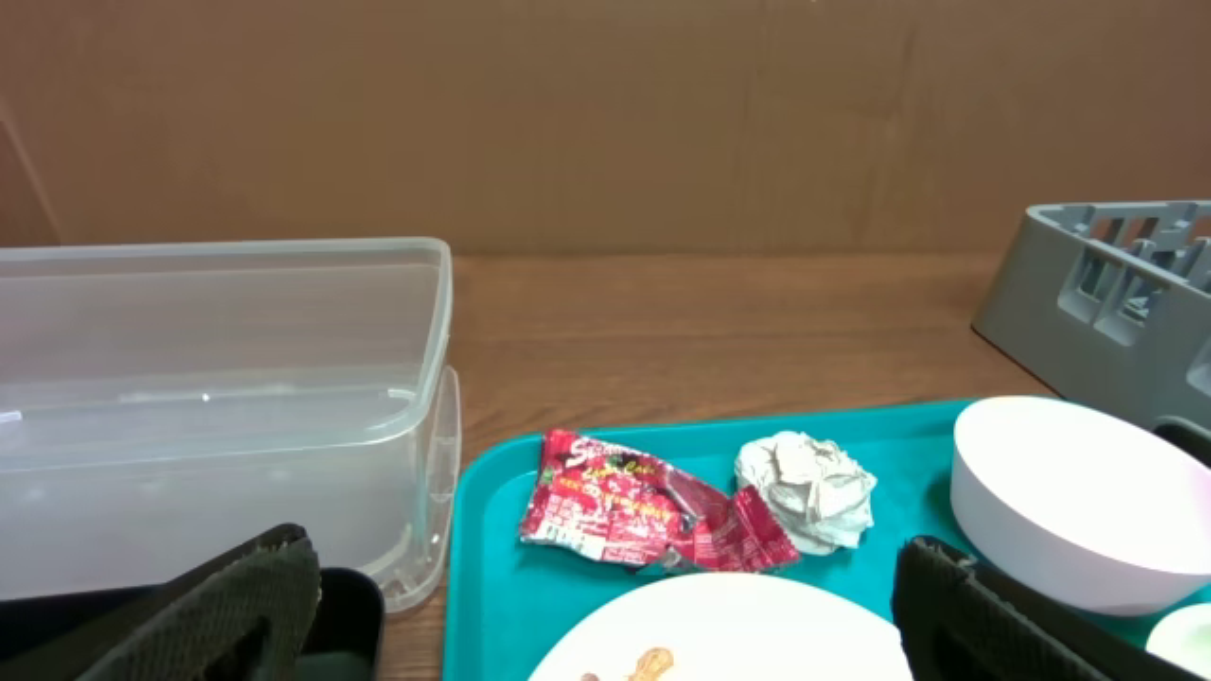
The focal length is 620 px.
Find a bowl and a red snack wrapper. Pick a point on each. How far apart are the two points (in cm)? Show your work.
Bowl: pixel (1079, 492), depth: about 28.3 cm
Red snack wrapper: pixel (625, 509), depth: about 30.3 cm
Gap across the image: about 21.1 cm
Depth gap = 30.3 - 28.3 = 2.0 cm
Total distance = sqrt(gap across the image^2 + depth gap^2) = sqrt(21.1^2 + 2.0^2) = 21.2 cm
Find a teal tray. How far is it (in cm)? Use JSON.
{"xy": [526, 589], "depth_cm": 28.2}
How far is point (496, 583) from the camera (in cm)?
28.4
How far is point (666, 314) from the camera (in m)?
0.521
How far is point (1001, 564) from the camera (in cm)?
28.6
